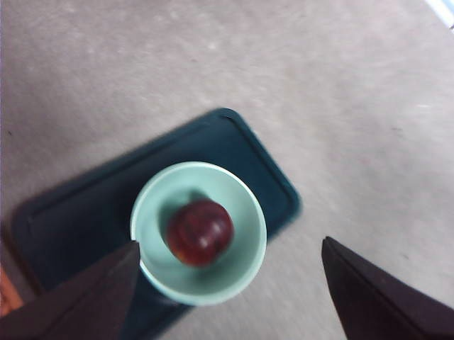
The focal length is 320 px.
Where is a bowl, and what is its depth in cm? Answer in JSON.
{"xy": [157, 256], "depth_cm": 31.2}
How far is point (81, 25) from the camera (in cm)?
38.4
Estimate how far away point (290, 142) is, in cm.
42.6
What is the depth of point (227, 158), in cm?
38.3
